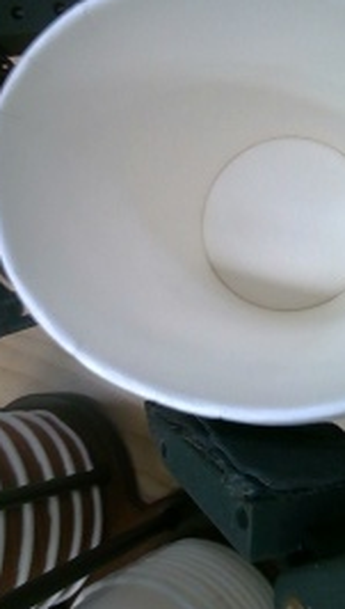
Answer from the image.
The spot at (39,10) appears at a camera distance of 10.1 cm.
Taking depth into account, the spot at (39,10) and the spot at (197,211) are 6.0 cm apart.
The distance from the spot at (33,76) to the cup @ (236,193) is 6.6 cm.
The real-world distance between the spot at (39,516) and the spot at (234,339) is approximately 13.8 cm.
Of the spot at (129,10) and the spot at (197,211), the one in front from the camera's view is the spot at (129,10).
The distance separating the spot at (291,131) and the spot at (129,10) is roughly 5.5 cm.
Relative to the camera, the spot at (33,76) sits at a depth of 7.8 cm.
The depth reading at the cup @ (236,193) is 13.0 cm.
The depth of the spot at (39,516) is 19.9 cm.
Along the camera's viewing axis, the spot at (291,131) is 11.7 cm out.
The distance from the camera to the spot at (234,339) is 10.1 cm.
